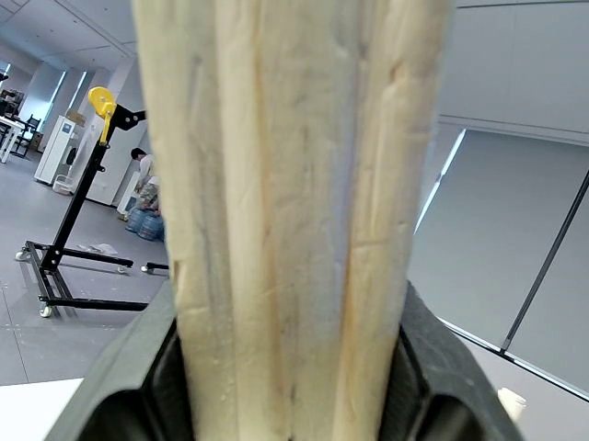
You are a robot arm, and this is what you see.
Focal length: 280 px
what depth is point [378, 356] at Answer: 2.4 in
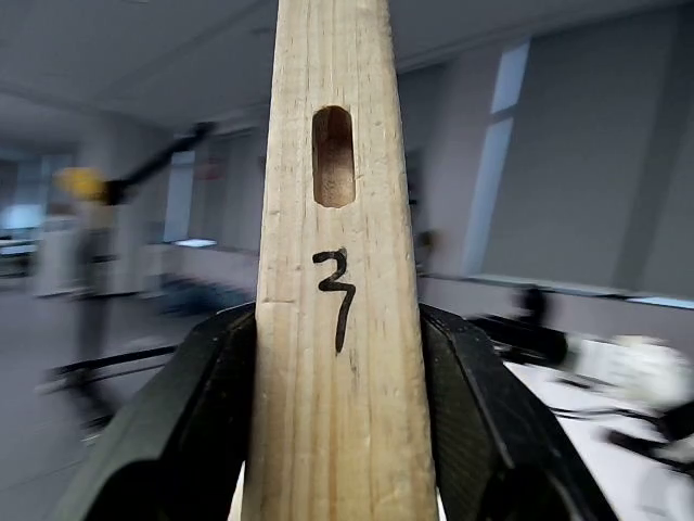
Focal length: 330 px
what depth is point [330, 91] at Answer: 3.9 in
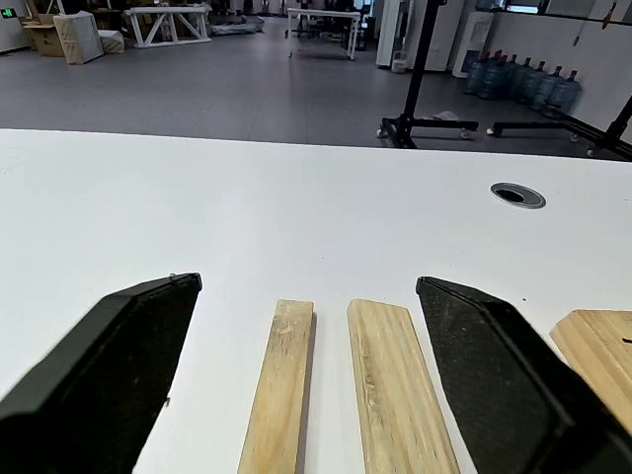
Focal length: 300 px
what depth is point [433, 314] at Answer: 3.5 in
